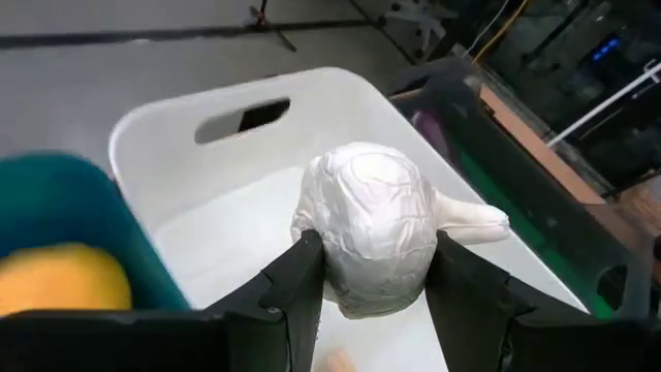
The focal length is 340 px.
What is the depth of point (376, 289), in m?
0.091
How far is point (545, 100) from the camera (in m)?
2.663
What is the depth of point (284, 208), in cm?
21.5
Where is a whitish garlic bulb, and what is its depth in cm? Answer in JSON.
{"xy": [369, 240], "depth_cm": 8.6}
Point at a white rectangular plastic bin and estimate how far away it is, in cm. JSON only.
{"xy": [196, 177], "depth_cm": 16.7}
